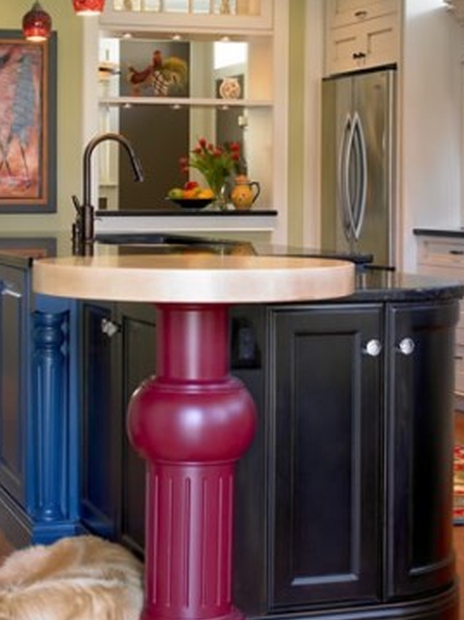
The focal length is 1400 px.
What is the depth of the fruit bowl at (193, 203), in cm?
798.8
